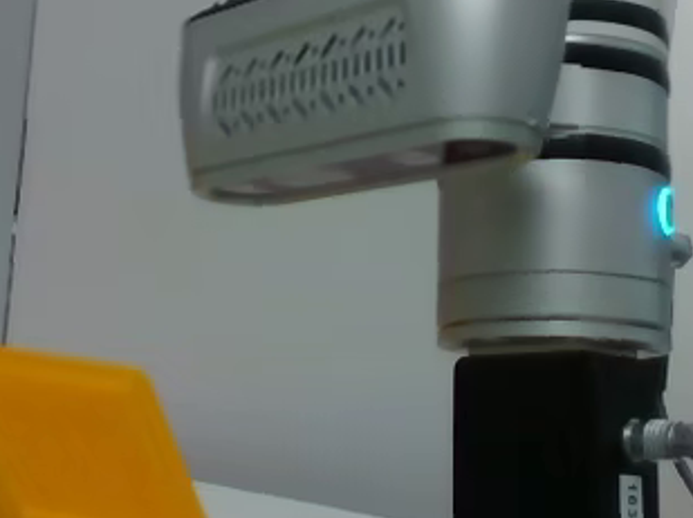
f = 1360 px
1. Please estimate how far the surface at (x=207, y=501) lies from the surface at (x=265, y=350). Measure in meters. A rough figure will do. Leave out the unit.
0.12
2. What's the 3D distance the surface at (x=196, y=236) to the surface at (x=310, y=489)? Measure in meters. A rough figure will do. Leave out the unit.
0.18
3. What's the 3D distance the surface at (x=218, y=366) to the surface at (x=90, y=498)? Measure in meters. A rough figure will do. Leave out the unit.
0.36
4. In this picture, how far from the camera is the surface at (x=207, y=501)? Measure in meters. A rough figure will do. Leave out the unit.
0.80
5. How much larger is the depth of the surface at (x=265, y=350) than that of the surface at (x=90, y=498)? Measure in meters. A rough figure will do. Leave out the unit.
0.36
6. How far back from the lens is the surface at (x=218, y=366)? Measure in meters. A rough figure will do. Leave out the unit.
0.89
